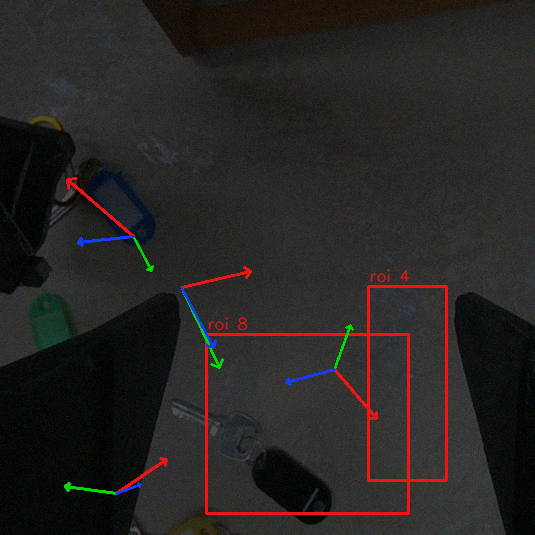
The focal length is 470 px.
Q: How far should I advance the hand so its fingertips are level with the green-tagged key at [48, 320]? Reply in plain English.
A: Along where the gripper points, the separation between its tips and the green-tagged key at [48, 320] is 57 millimetres.
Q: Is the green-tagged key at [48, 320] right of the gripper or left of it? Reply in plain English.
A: Horizontally, the green-tagged key at [48, 320] is offset from the gripper to the left.
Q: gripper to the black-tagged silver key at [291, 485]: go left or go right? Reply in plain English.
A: With respect to the fingers, the black-tagged silver key at [291, 485] is located on the left.
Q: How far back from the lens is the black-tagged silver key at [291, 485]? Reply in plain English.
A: The black-tagged silver key at [291, 485] appears at a camera distance of 255 millimetres.
